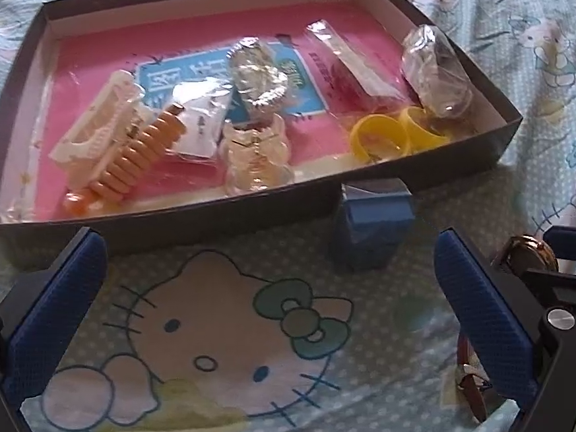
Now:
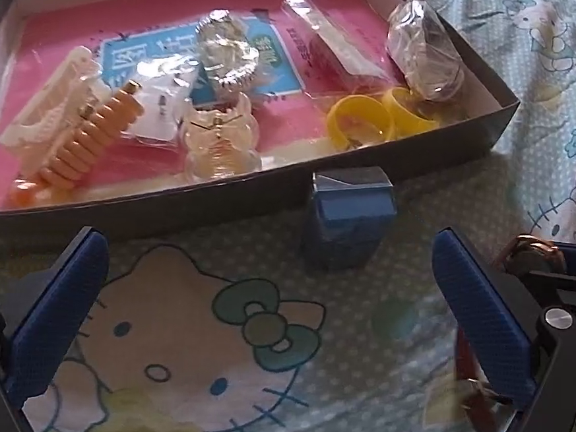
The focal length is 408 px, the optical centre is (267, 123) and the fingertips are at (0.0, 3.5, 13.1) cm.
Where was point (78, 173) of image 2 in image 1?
[127, 186]
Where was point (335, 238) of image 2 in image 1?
[361, 241]
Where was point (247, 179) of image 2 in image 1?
[281, 191]
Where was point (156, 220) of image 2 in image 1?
[200, 229]
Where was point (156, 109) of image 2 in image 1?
[196, 128]
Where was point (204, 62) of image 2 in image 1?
[237, 86]
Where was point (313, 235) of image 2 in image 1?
[341, 240]
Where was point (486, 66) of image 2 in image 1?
[492, 85]
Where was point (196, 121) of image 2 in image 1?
[237, 140]
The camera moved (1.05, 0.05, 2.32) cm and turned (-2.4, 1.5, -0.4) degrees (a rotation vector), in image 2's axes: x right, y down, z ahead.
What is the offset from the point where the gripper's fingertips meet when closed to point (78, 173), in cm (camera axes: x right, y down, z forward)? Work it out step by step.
In image 1: (127, 186)
Lens distortion: too large to triangulate
Depth ≈ 17.3 cm
Right of the camera ≈ -8.7 cm
Down from the camera ≈ 2.3 cm
From the fingertips = (right, down, depth) - fingertips = (-8.7, 2.3, 17.3) - (0.0, 3.5, 13.1) = (-8.7, -1.2, 4.2) cm
Between the fingers? no
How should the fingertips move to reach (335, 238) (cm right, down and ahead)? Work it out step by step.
In image 1: (361, 241)
Lens distortion: too large to triangulate
Depth ≈ 14.6 cm
Right of the camera ≈ 2.5 cm
Down from the camera ≈ 4.3 cm
From the fingertips = (right, down, depth) - fingertips = (2.5, 4.3, 14.6) - (0.0, 3.5, 13.1) = (2.5, 0.8, 1.5) cm
Between the fingers? maybe
